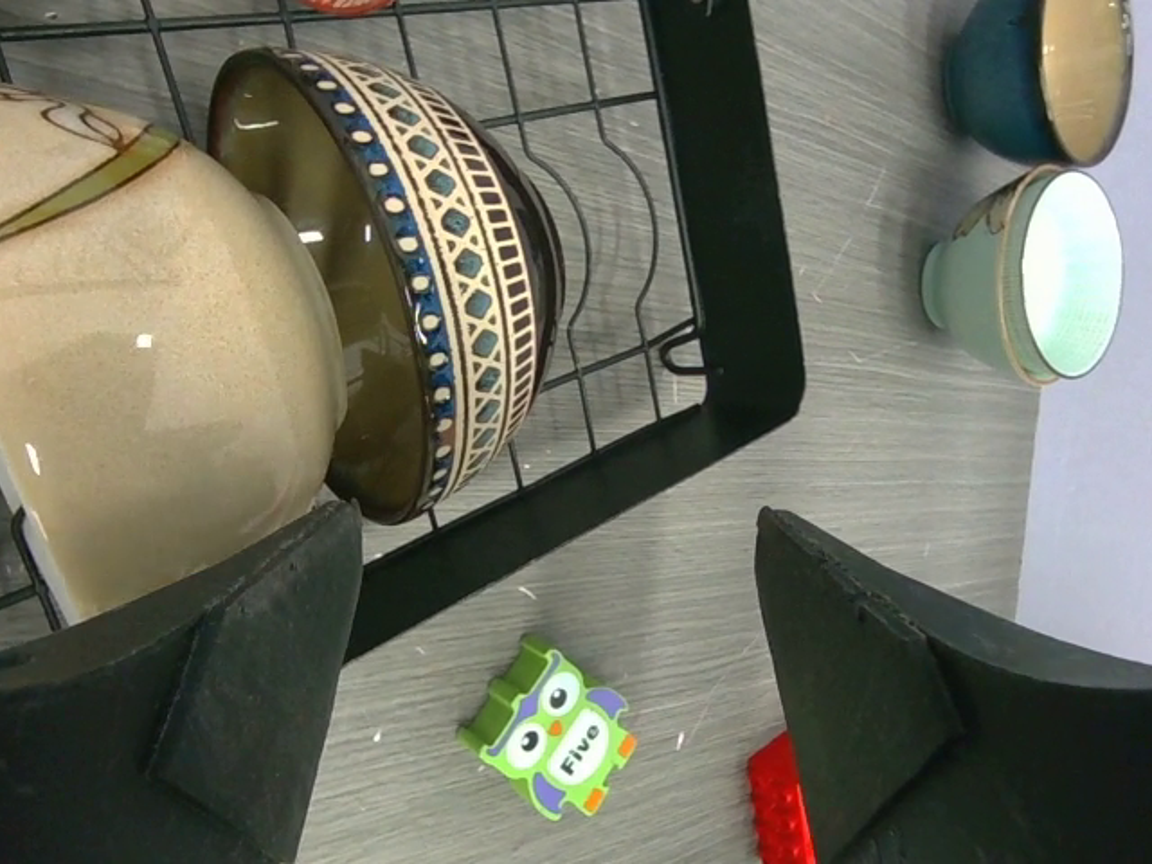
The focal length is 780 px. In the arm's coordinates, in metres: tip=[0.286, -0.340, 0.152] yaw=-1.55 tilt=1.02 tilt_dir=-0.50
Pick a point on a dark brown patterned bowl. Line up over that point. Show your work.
Dark brown patterned bowl: at (427, 270)
Going straight down, the gripper lands at: (454, 509)
Offset right in the image ~ -0.020 m
Offset up in the image ~ 0.048 m
Image right, in the arm's axes = (cos(yaw), sin(yaw)) = (cos(-1.55), sin(-1.55)) = (0.021, -1.000)
Image up, in the arm's axes = (-sin(yaw), cos(yaw)) = (1.000, 0.021)
Move = offset right * image right + offset up * image up = -0.020 * (0.021, -1.000) + 0.048 * (1.000, 0.021) = (0.048, 0.021) m
Goal = tip + move = (0.286, -0.340) + (0.048, 0.021) = (0.334, -0.319) m
Length of the move = sqrt(0.048**2 + 0.021**2) = 0.052 m
Lined up to begin with (within 0.02 m)? 0.052 >= 0.02, so no
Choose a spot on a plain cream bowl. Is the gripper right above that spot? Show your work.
Plain cream bowl: at (114, 344)
Going straight down, the gripper lands at: (454, 509)
Offset right in the image ~ -0.071 m
Offset up in the image ~ 0.032 m
Image right, in the arm's axes = (cos(yaw), sin(yaw)) = (cos(-1.55), sin(-1.55)) = (0.021, -1.000)
Image up, in the arm's axes = (-sin(yaw), cos(yaw)) = (1.000, 0.021)
Move = offset right * image right + offset up * image up = -0.071 * (0.021, -1.000) + 0.032 * (1.000, 0.021) = (0.031, 0.072) m
Goal = tip + move = (0.286, -0.340) + (0.031, 0.072) = (0.317, -0.268) m
Length of the move = sqrt(0.031**2 + 0.072**2) = 0.078 m
Lined up (within 0.02 m)? 0.078 >= 0.02, so no
